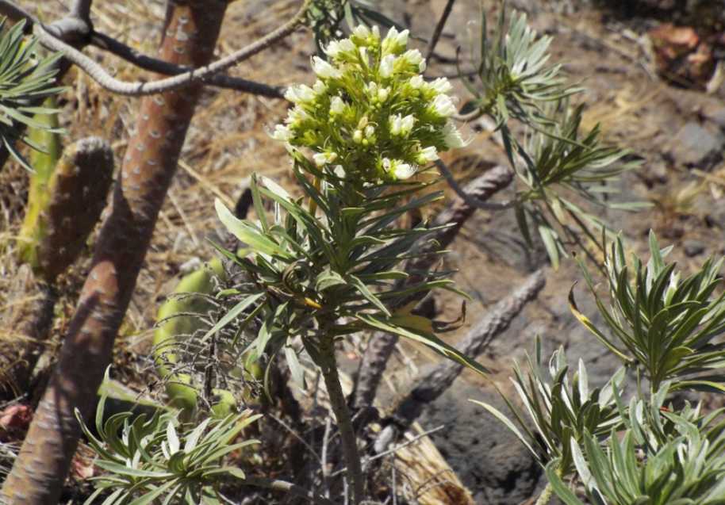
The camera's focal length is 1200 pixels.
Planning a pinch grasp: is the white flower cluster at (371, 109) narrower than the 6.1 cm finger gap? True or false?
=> false
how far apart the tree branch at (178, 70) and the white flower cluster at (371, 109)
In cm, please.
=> 31 cm
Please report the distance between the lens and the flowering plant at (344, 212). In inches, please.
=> 26 in
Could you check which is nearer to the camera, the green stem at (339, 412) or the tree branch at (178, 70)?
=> the green stem
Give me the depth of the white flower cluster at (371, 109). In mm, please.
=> 649 mm
